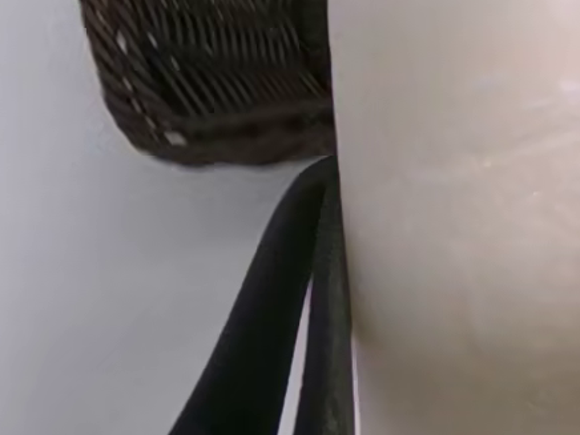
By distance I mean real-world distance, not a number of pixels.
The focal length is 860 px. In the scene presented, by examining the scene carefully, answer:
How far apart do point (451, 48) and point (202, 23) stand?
232 millimetres

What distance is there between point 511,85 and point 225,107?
214mm

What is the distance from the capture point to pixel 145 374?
1.301 feet

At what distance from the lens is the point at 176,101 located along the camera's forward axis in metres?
0.295

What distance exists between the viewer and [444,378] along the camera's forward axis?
11.3 centimetres

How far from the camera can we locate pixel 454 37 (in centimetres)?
10.1

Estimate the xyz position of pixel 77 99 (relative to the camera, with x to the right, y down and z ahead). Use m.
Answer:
(-0.093, -0.055, 0.431)

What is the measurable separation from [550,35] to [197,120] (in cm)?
19.9

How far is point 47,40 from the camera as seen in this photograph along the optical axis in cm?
44.2

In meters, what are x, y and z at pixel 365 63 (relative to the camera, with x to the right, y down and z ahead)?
(0.010, -0.019, 0.107)

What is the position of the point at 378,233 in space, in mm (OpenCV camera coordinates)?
(12, 2, 112)

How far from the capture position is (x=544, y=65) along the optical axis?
98 mm

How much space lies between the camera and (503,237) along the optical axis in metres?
0.105

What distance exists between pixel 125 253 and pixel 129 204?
22 millimetres

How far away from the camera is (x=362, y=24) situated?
106 mm

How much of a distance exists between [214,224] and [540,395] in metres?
0.291

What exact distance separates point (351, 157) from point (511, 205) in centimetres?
2.2

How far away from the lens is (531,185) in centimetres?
10.2
